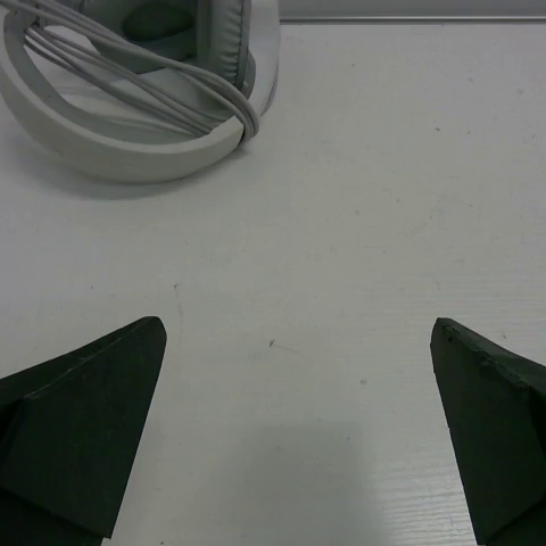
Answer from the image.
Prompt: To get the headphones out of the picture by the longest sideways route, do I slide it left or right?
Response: right

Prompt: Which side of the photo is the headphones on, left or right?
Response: left

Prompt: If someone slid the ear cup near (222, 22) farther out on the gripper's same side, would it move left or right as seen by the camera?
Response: left

